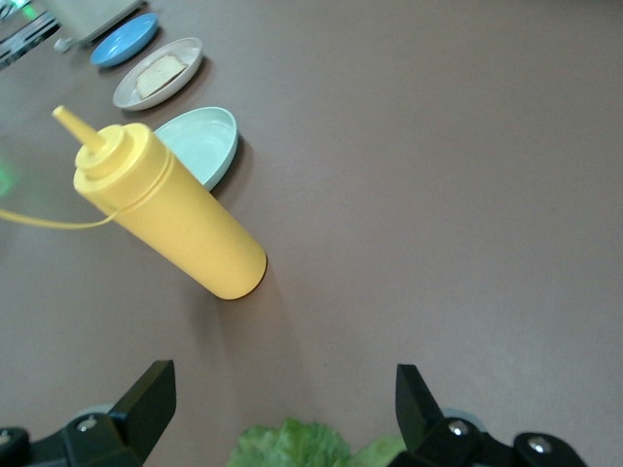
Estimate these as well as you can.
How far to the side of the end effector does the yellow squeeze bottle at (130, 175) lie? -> 0.10 meters left.
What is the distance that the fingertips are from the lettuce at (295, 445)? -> It measures 0.11 meters.
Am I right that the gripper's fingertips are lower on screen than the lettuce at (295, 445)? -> No.
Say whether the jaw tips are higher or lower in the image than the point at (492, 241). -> The jaw tips are lower in the image.
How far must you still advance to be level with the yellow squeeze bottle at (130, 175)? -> I'd say 0.08 meters.
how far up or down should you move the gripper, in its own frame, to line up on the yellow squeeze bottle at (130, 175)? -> Should be 0.09 meters up.
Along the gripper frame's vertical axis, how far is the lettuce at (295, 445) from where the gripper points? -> Move the gripper 0.09 meters down.
